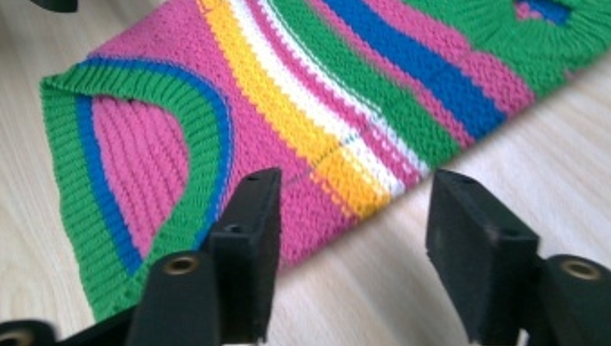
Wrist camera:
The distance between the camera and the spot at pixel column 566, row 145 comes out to 0.133 meters.
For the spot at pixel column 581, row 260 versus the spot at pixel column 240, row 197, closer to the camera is the spot at pixel column 581, row 260.
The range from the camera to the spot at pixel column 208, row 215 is 0.151 meters.
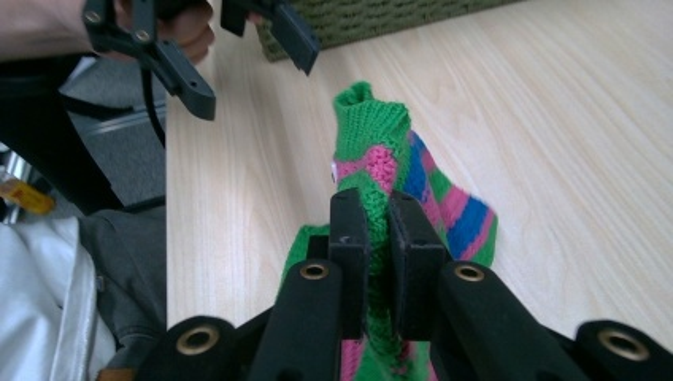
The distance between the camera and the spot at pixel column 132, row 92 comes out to 1.397 meters.
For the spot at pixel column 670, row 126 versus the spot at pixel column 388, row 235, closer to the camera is the spot at pixel column 388, row 235.
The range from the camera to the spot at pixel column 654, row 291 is 0.202 meters.
